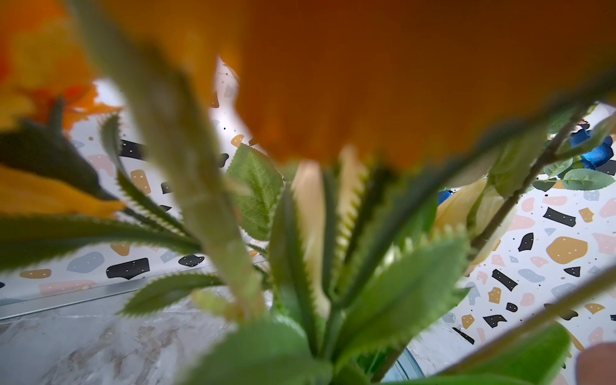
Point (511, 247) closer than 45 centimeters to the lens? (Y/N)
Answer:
N
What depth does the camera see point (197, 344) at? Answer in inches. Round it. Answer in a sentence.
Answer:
From the lens, point (197, 344) is about 12 inches away.
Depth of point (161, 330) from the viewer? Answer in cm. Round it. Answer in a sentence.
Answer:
In camera coordinates, point (161, 330) has a depth of 31 centimeters.
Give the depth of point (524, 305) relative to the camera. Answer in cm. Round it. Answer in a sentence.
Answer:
Point (524, 305) sits 54 centimeters from the camera.
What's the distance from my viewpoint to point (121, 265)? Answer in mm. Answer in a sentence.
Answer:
From the viewpoint of this photo, point (121, 265) is 335 millimeters away.
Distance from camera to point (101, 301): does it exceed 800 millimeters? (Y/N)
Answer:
N
